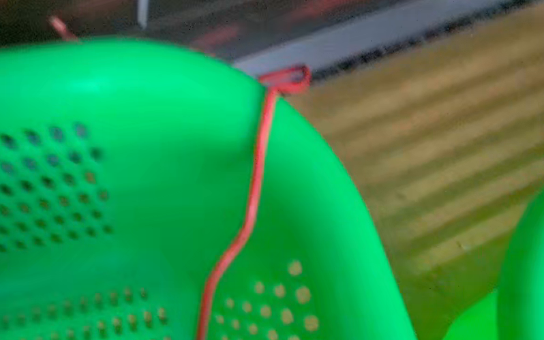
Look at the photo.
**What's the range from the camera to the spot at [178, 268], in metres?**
Roughly 0.190 metres from the viewpoint.

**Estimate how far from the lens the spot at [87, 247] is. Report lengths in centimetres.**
The camera is 17.5 centimetres from the spot at [87, 247].

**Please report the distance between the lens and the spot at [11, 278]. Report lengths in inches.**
Estimated at 6.6 inches.

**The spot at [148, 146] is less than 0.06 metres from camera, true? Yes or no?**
No.

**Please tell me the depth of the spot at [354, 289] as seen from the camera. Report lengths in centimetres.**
Depth: 12.8 centimetres.

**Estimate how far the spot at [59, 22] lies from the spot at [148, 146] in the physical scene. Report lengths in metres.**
0.072 metres or so.

